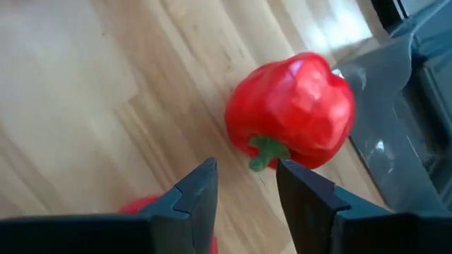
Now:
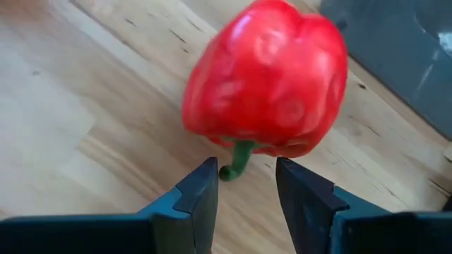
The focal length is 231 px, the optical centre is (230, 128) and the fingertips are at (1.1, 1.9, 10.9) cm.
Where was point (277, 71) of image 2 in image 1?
[318, 102]
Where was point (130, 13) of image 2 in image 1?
[197, 22]
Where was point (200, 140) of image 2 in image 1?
[217, 139]
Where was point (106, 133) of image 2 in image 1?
[143, 106]
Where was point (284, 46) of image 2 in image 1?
[324, 87]
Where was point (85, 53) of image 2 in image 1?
[151, 36]
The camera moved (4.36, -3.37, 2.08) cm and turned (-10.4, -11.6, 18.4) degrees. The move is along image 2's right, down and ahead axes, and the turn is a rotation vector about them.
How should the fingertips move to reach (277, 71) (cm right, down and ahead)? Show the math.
Match in image 1: (318, 102)
Lens distortion: small
Corrected for the turn = (318, 102) rotated by (10.4, 11.6, -18.4) degrees = (360, 14)
Disparity in x = 360 - 277 = 83 px
Pixels from centre = 360 - 230 = 130 px
Depth = (focal length * move right - pixels from centre * move ahead) / disparity = (231 * 4.36 - 130 * 2.08) / 83 = (1007.16 - 270.4) / 83 = 736.76 / 83 = 8.9 cm
Right of the camera = (x - centre x) * depth / focal length = (277 - 230) * 8.9 / 231 = 1.8 cm
Down from the camera = (y - centre y) * depth / focal length = (71 - 128) * 8.9 / 231 = -2.2 cm
Offset = (right, down, depth) - fingertips = (1.8, -2.2, 8.9) - (1.1, 1.9, 10.9) = (0.7, -4.1, -2.0) cm
Between the fingers? no
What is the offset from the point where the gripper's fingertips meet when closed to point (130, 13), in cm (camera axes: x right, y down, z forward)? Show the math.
Match in image 1: (197, 22)
Lens distortion: small
Corrected for the turn = (197, 22) rotated by (10.4, 11.6, -18.4) degrees = (201, -20)
Disparity in x = 201 - 130 = 71 px
Pixels from centre = 201 - 230 = -29 px
Depth = (focal length * move right - pixels from centre * move ahead) / disparity = (231 * 4.36 - (-29) * 2.08) / 71 = (1007.16 - (-60.32)) / 71 = 1067.48 / 71 = 15.0 cm
Right of the camera = (x - centre x) * depth / focal length = (130 - 230) * 15.0 / 231 = -6.5 cm
Down from the camera = (y - centre y) * depth / focal length = (13 - 128) * 15.0 / 231 = -7.5 cm
Offset = (right, down, depth) - fingertips = (-6.5, -7.5, 15.0) - (1.1, 1.9, 10.9) = (-7.6, -9.4, 4.1) cm
Between the fingers? no
